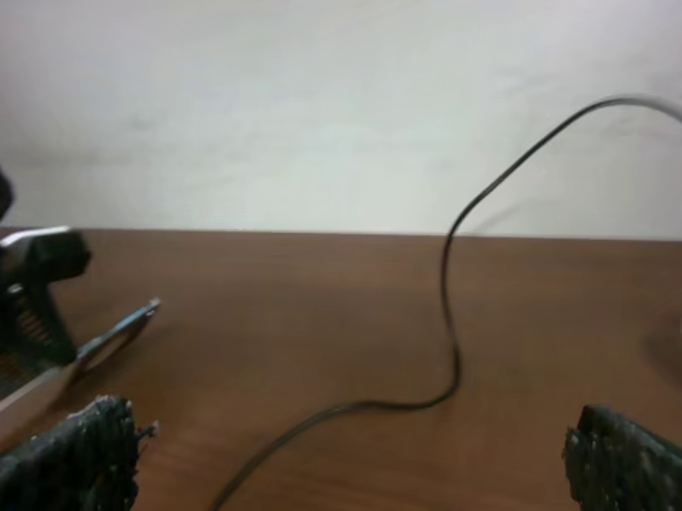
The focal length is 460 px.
**The point at (x=365, y=463) and the point at (x=588, y=43): which of them is farther from the lens?**
The more distant is the point at (x=588, y=43).

**Is the point at (x=613, y=278) located more distant from the camera compared to the point at (x=478, y=259)? (yes/no)**
No

**How far does the camera sit from the point at (x=279, y=314)?**
498 mm, roughly.

**How much distance separates the camera from the point at (x=520, y=78)?**
The depth is 521 mm.

**Is the gap between the camera and the point at (x=243, y=50) smaller than 400 mm? (yes/no)**
No

